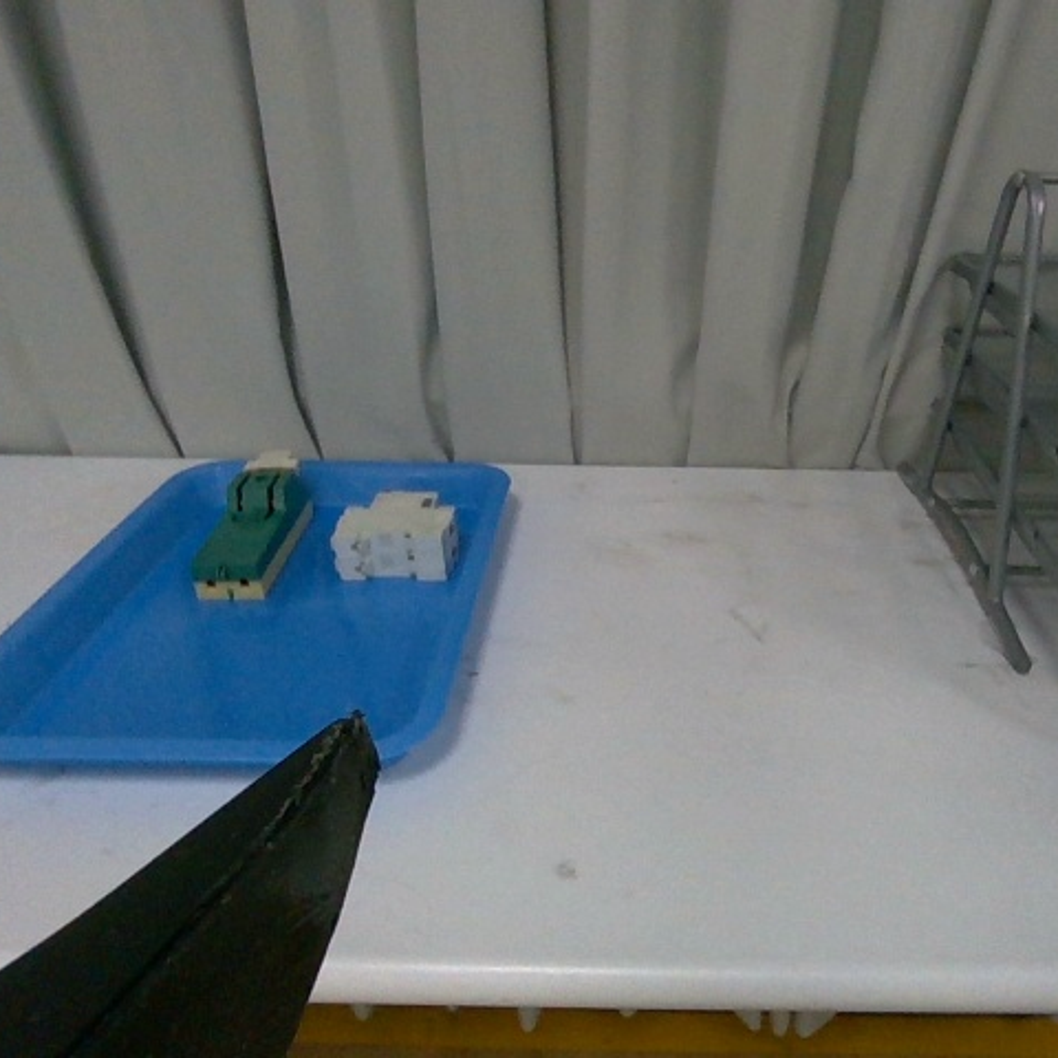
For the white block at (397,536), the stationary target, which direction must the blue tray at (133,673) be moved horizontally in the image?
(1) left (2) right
2
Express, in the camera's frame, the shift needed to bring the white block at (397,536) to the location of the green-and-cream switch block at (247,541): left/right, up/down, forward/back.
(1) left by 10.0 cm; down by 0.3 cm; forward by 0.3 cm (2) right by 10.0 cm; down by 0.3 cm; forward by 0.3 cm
1
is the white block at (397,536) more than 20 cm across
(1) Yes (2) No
2
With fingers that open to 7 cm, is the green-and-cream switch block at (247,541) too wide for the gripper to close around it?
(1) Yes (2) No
2
